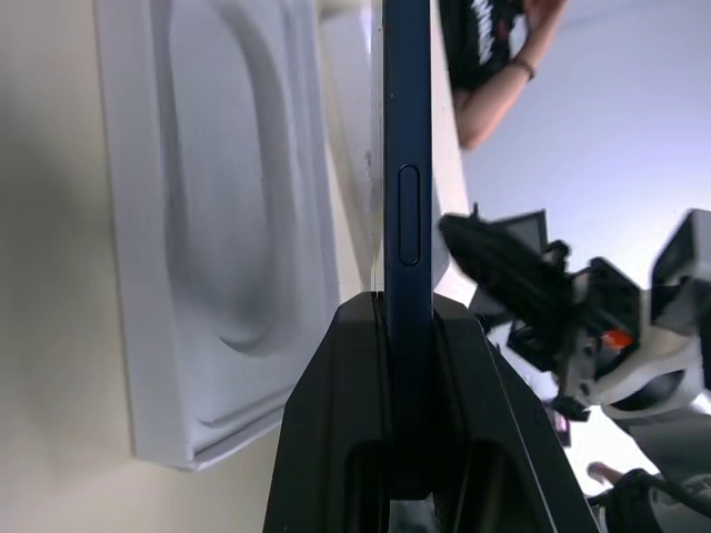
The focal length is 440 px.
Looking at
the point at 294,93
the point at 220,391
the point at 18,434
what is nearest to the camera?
the point at 18,434

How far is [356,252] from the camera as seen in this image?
257 mm

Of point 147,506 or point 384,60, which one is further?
point 147,506

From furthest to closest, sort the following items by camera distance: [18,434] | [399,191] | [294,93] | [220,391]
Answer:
[294,93] > [220,391] > [18,434] > [399,191]

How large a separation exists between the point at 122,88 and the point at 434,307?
105 mm

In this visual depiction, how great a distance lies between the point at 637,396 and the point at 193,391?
207mm

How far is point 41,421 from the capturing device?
0.339 ft

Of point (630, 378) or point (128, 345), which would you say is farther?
point (630, 378)

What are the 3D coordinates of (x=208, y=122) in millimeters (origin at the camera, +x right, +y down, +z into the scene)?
(-51, -50, 150)

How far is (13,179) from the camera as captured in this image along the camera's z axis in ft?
0.32

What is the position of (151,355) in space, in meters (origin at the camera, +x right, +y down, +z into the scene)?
(-0.058, 0.025, 0.124)

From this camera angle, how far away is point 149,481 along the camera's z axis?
0.419 ft

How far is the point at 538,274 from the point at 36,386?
200 millimetres

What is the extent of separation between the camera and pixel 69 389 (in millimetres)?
109

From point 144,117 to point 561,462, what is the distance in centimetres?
12.8

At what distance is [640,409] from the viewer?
0.22m

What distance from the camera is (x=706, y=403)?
0.22m

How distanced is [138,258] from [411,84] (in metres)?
0.09

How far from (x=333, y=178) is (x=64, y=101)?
138 mm

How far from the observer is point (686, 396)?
213 mm

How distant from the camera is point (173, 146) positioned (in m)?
0.14

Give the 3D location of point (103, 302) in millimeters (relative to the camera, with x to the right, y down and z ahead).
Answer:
(-68, 9, 117)
